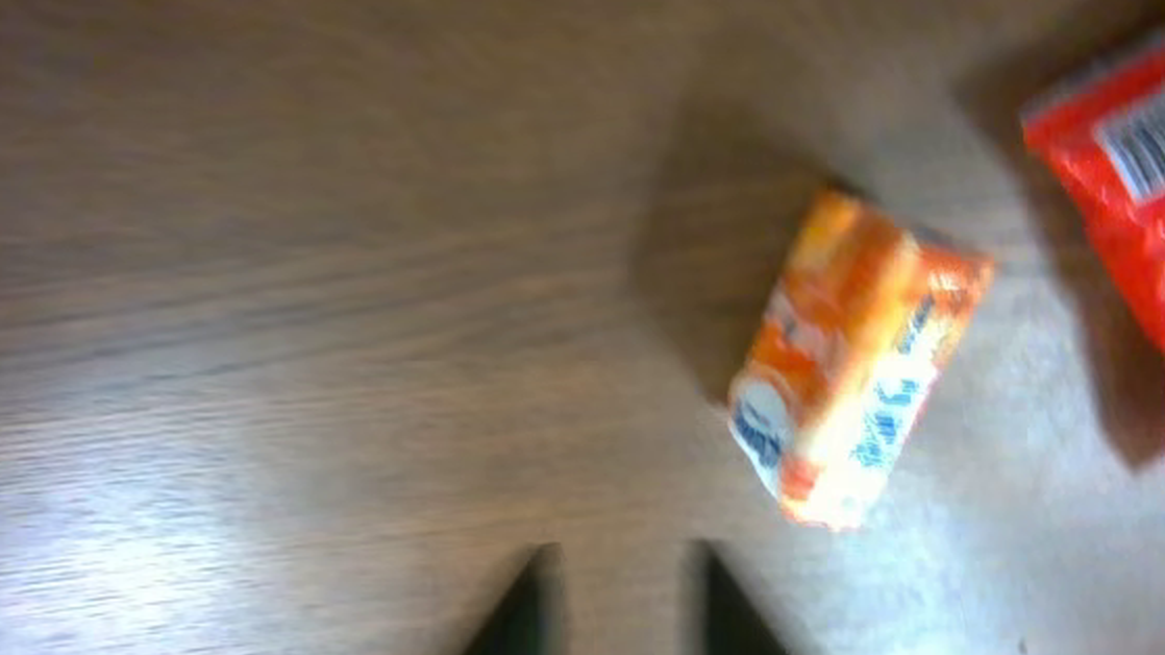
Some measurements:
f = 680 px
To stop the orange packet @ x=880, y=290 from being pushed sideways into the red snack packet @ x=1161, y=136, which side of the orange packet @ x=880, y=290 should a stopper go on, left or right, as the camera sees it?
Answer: right
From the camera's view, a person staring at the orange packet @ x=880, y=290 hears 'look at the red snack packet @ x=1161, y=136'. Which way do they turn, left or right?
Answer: right
